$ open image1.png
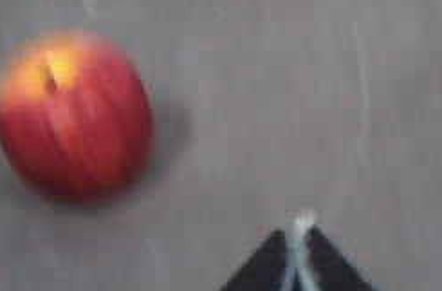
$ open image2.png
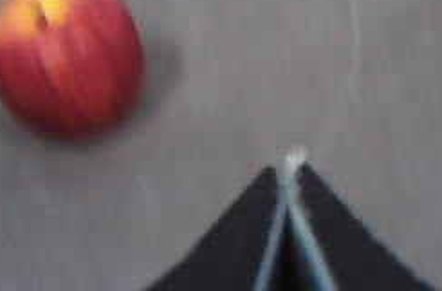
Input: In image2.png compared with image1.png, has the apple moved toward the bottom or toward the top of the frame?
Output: toward the top
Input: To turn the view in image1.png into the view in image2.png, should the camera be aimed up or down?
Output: down
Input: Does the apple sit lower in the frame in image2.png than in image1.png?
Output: no
